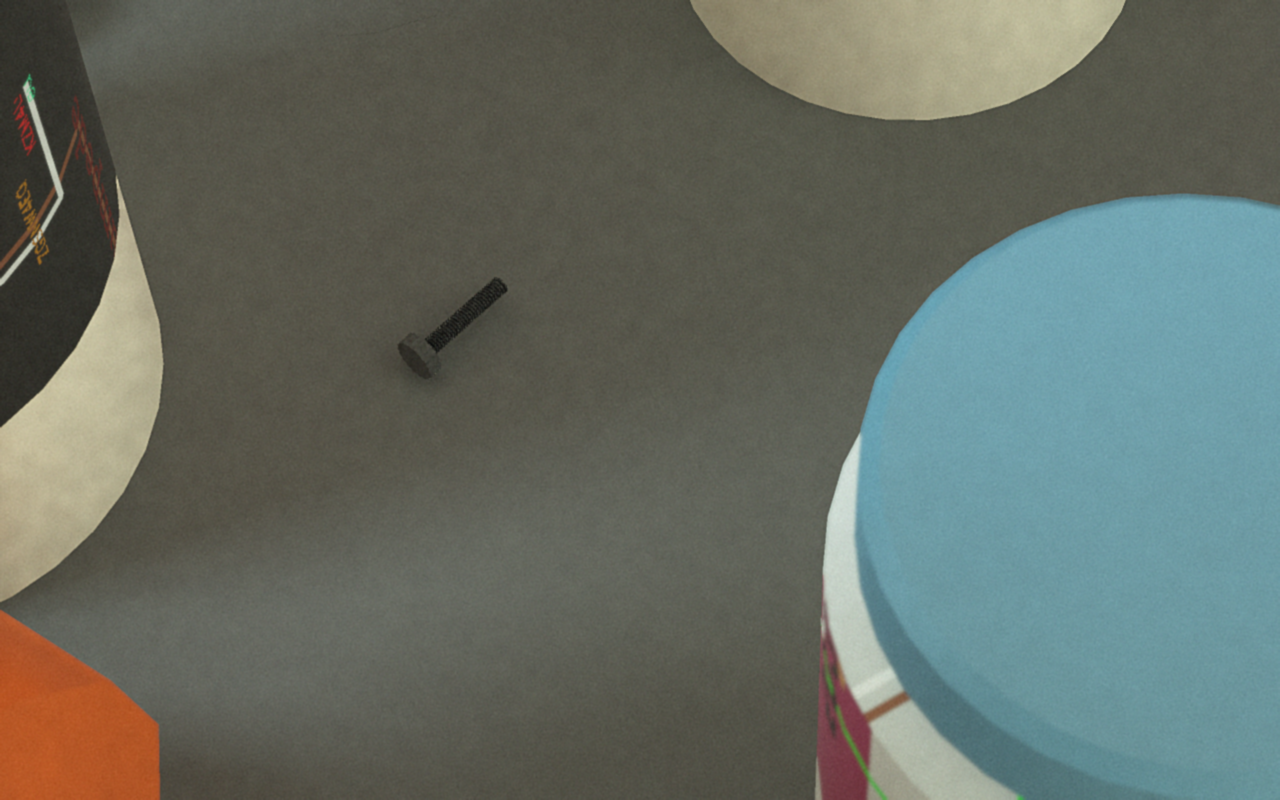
**Which is the far one, the point at (928, 700) or the bolt at (429, 347)?
Options: the point at (928, 700) | the bolt at (429, 347)**
the bolt at (429, 347)

**Estimate the camera's range to the point at (464, 474).
Options: 22.4 cm | 48.2 cm**
48.2 cm

**depth from camera for the point at (923, 735)
Options: 141.8 cm | 66.0 cm | 14.3 cm | 30.7 cm**
30.7 cm

**Is it the case that the point at (29, 41) lies farther from the camera than the point at (862, 670)?
Options: Yes | No**
Yes

